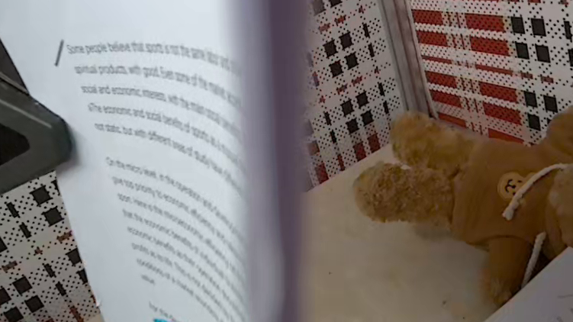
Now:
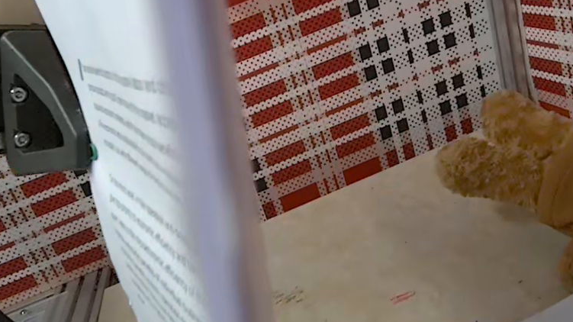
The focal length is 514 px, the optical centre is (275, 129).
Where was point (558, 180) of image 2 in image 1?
[470, 199]
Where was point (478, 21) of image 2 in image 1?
[376, 40]
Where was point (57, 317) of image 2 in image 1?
out of view
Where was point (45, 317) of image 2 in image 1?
out of view
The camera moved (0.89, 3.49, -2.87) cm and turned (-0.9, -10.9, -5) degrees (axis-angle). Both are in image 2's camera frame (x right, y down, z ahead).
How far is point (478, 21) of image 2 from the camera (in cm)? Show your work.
Match in image 1: (376, 40)
Lens distortion: small, but non-square pixels can throw off triangulation
Depth by eye ≈ 83.5 cm
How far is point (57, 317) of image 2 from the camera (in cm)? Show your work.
Match in image 1: out of view, so can't triangulate
Depth by eye ≈ 74.8 cm
